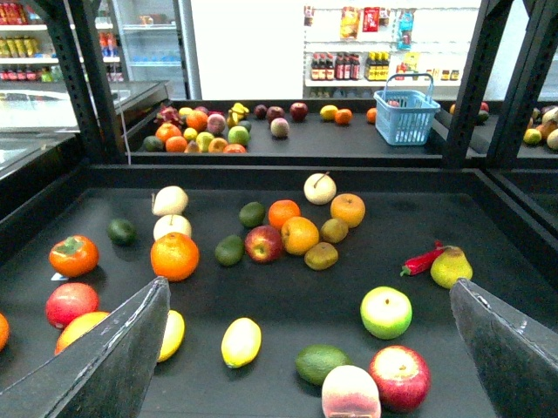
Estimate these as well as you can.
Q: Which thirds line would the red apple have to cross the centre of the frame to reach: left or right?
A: Left.
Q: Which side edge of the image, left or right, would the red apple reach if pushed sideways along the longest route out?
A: Left.
